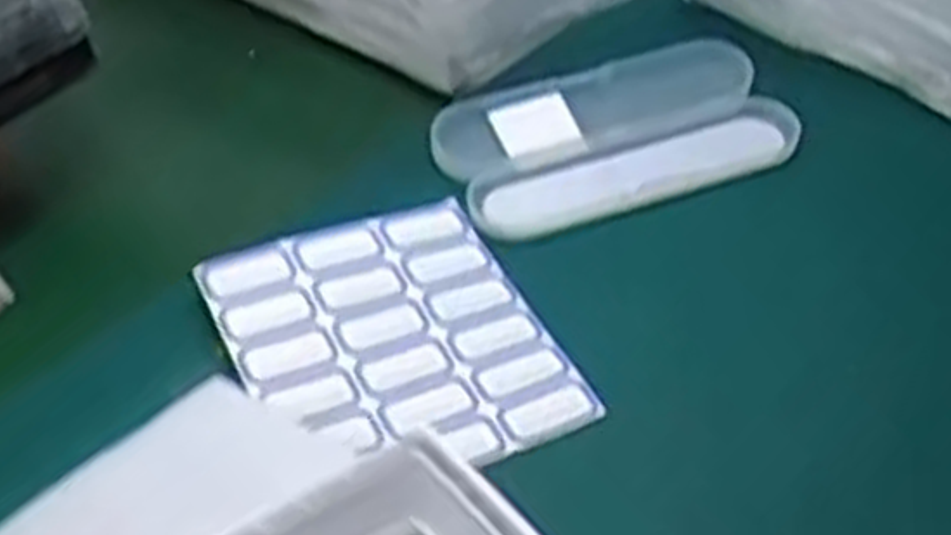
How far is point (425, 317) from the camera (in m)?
0.597
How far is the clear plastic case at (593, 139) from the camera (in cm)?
70.2
